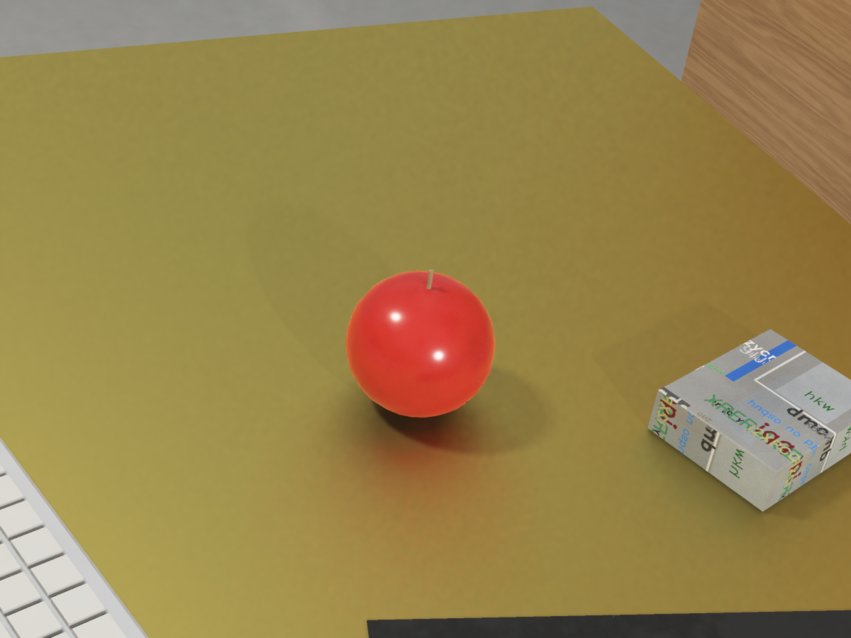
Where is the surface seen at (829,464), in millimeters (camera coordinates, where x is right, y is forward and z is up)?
(206, 734, -74)

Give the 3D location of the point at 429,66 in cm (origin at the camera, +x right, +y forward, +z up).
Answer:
(0.3, 105.5, 18.6)

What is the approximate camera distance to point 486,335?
2.312 ft

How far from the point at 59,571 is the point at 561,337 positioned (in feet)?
1.05

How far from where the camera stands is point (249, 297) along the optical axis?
0.80m

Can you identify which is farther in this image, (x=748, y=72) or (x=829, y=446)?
(x=748, y=72)

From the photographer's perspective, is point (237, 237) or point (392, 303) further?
point (237, 237)

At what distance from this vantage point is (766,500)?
0.70m

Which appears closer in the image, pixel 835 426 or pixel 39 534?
pixel 39 534

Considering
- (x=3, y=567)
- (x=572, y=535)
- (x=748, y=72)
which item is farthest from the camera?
(x=748, y=72)

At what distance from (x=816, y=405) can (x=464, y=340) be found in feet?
0.62

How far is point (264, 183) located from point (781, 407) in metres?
0.35

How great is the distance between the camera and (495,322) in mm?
805

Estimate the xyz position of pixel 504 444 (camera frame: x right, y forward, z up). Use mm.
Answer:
(40, 721, -63)

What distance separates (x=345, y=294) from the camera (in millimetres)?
810

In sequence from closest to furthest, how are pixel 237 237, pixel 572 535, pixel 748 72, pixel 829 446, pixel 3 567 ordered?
pixel 3 567 → pixel 572 535 → pixel 829 446 → pixel 237 237 → pixel 748 72

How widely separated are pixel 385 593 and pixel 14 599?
157 millimetres

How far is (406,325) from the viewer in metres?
0.69

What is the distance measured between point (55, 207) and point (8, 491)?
26.1 centimetres

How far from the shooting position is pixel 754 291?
862mm

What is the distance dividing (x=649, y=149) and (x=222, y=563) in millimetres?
488

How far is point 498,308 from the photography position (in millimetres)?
816

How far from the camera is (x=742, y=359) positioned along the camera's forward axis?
0.76 metres
